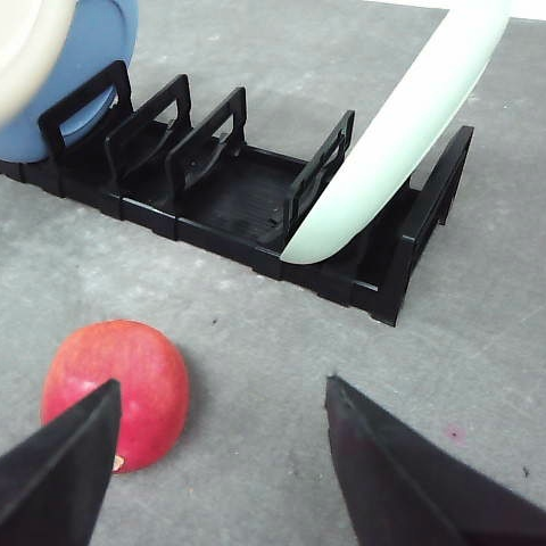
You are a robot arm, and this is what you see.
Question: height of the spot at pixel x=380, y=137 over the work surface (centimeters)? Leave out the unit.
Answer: 14.8

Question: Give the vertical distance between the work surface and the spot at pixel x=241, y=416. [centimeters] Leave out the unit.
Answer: 0.0

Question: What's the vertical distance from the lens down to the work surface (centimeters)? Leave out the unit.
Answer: 28.3

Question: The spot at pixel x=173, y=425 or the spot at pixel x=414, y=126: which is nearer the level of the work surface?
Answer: spot at pixel x=173, y=425

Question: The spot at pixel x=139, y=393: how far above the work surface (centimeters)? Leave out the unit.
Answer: 6.4

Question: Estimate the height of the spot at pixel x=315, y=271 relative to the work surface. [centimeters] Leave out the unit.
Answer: 2.1

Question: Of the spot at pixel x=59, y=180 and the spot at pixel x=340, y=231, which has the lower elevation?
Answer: spot at pixel x=59, y=180

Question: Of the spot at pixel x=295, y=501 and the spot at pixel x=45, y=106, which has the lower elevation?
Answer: spot at pixel x=295, y=501

